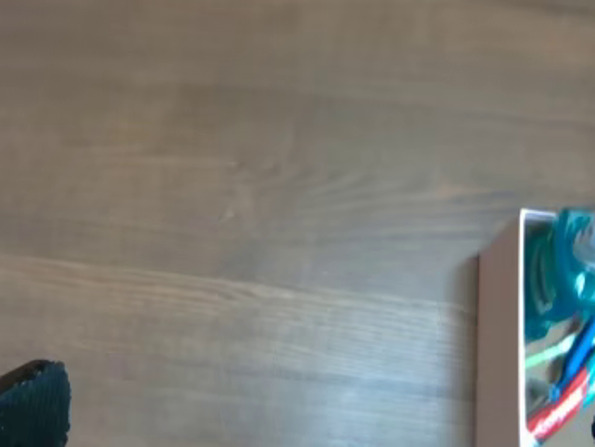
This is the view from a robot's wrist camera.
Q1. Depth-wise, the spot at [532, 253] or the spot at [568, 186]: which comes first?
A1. spot at [532, 253]

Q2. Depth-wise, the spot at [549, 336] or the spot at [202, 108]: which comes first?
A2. spot at [549, 336]

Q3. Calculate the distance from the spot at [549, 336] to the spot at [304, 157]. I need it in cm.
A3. 27.8

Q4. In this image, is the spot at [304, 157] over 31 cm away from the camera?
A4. yes

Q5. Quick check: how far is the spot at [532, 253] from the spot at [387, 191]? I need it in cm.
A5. 15.7

